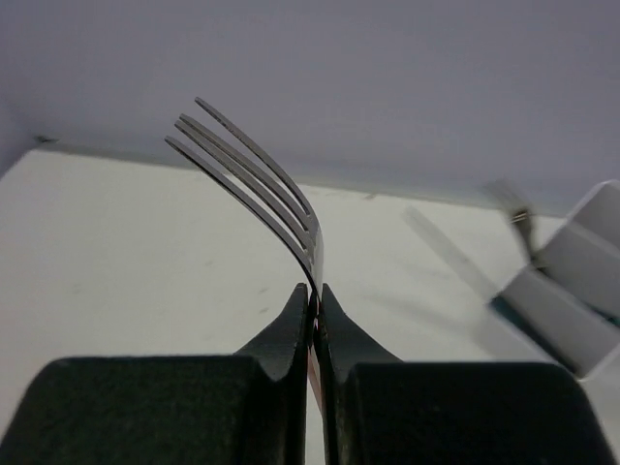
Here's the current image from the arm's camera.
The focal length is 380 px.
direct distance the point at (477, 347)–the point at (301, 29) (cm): 40
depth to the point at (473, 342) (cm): 40
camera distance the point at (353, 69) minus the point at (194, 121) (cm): -13
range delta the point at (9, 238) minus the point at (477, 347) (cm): 19
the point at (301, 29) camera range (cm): 43
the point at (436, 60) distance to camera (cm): 41
